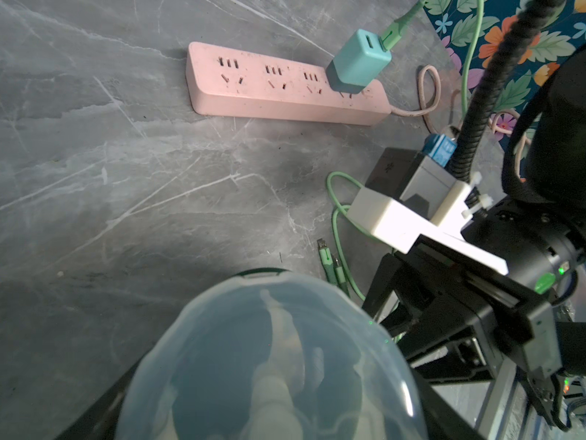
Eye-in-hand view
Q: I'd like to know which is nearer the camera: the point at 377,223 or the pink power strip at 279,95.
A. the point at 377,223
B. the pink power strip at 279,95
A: A.
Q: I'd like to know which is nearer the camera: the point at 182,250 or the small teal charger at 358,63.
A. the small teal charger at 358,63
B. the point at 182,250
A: B.
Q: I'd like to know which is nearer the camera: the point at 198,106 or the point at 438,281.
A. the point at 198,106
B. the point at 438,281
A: B.
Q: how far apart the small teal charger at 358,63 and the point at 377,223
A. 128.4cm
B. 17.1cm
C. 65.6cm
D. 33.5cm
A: B.
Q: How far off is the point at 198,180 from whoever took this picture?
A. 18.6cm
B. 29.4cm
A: A.
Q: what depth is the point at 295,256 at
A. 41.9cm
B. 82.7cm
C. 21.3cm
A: C.
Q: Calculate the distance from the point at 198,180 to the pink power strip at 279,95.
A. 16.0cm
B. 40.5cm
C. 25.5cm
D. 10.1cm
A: D.
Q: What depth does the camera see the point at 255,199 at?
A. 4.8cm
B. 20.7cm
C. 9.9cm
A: B.
